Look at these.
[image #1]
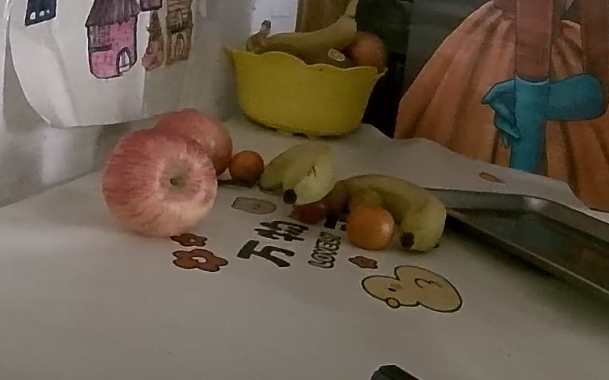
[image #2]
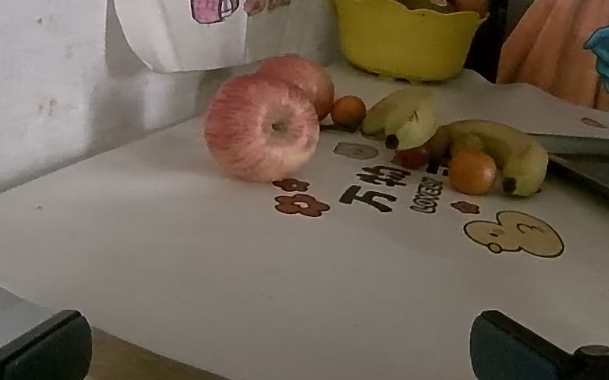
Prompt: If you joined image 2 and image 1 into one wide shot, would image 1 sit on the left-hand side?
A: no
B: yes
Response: A

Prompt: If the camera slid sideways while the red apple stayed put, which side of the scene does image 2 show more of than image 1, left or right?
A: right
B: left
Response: B

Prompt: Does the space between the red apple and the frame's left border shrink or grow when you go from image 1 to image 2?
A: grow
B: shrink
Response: A

